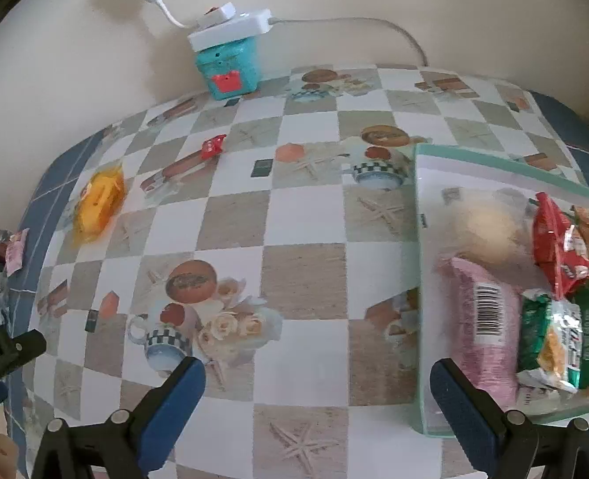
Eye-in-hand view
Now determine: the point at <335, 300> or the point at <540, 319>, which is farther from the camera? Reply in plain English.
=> The point at <335, 300> is further.
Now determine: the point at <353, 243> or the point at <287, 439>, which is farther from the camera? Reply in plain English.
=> The point at <353, 243> is further.
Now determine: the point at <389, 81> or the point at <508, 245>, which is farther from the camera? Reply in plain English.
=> The point at <389, 81> is further.
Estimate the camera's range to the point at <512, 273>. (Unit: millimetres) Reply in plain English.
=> The point at <512, 273> sits about 145 mm away.
